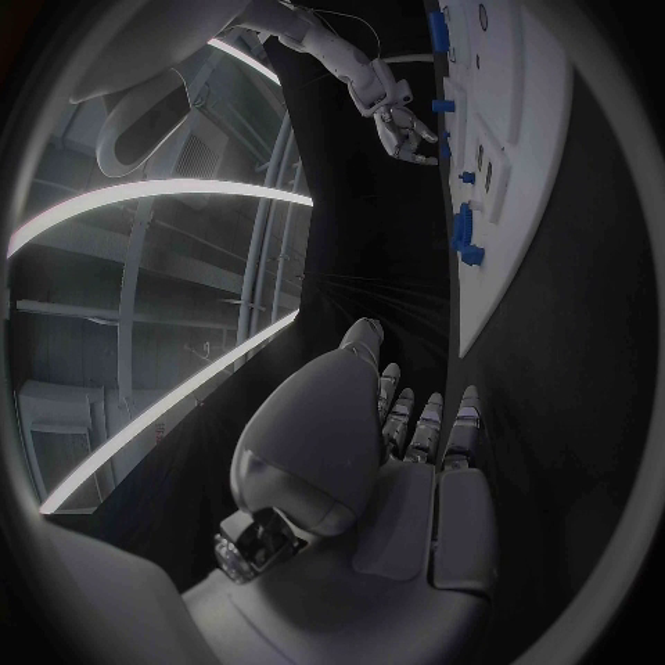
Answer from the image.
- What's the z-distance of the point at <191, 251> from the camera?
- ~173.0 centimeters.
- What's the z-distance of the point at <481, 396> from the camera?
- ~11.9 centimeters.
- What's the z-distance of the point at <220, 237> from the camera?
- ~204.1 centimeters.
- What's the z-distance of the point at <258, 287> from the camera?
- ~230.8 centimeters.
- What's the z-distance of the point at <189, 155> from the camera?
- ~156.3 centimeters.
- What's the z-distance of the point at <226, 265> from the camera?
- ~215.5 centimeters.
